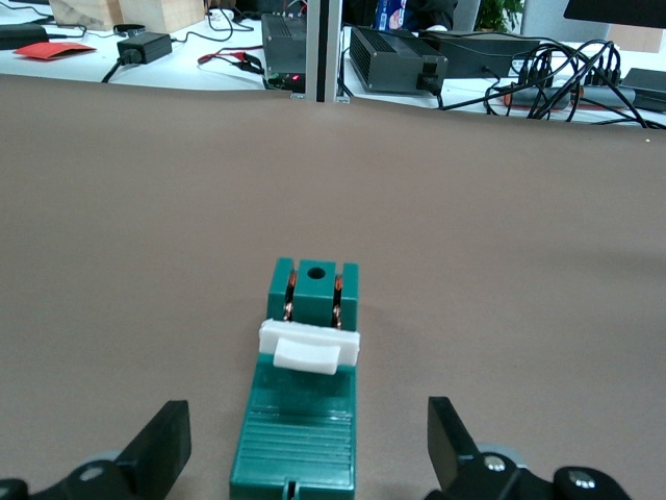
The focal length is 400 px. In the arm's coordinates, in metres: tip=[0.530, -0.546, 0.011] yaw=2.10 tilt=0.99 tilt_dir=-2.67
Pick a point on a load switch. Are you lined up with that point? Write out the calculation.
Load switch: at (303, 418)
Where the gripper would land, going straight down: (310, 407)
Error right in the picture ≈ -0.003 m
Error up in the picture ≈ -0.012 m
Picture right, in the arm's axes = (cos(yaw), sin(yaw)) = (cos(2.10), sin(2.10)) = (-0.505, 0.863)
Picture up, in the arm's axes = (-sin(yaw), cos(yaw)) = (-0.863, -0.505)
Move = error right × picture right + error up × picture up = -0.003 × (-0.505, 0.863) + (-0.012) × (-0.863, -0.505) = (0.012, 0.003) m
Target = tip + move = (0.530, -0.546) + (0.012, 0.003) = (0.542, -0.543) m
Distance to move = √(0.012² + 0.003²) = 0.012 m
Lined up (within 0.02 m)? 0.012 < 0.02, so yes
